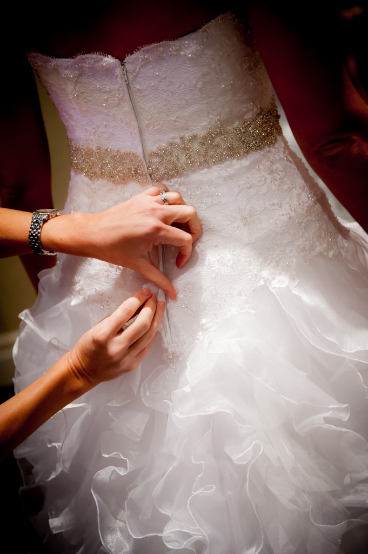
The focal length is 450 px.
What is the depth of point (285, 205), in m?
0.515
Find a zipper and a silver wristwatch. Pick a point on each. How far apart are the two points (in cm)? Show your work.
Zipper: pixel (160, 248), depth ~ 51.7 cm
Silver wristwatch: pixel (38, 228), depth ~ 54.1 cm
Difference across the image ~ 15.0 cm
Depth difference = 54.1 - 51.7 = 2.4 cm
Total distance = sqrt(difference across the image**2 + depth difference**2) = sqrt(15.0**2 + 2.4**2) = 15.2 cm
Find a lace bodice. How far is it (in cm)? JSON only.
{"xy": [198, 157], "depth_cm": 51.5}
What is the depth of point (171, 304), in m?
0.517
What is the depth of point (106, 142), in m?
0.541
